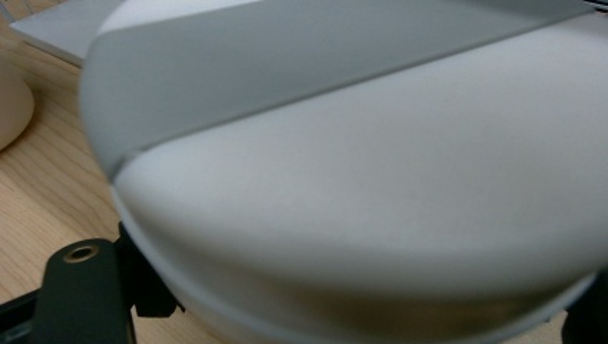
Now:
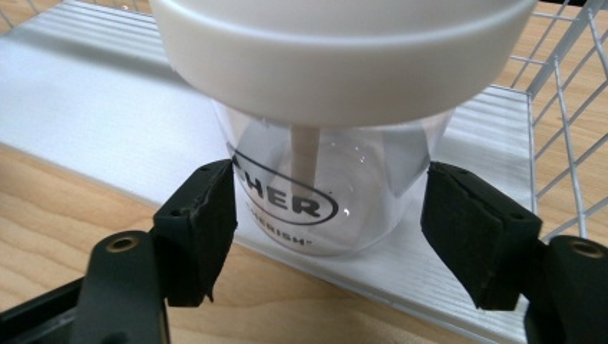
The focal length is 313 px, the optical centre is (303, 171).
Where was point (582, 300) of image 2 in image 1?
on the gripper
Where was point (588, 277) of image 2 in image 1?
on the gripper
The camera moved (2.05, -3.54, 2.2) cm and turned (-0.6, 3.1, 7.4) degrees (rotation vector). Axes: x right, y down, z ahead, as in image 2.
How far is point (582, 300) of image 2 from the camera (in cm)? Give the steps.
Same point in image 1: it moves with the camera, so can't triangulate
Depth by eye ≈ 5.1 cm
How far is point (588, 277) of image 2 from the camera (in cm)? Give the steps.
Same point in image 1: it moves with the camera, so can't triangulate
Depth by eye ≈ 5.6 cm
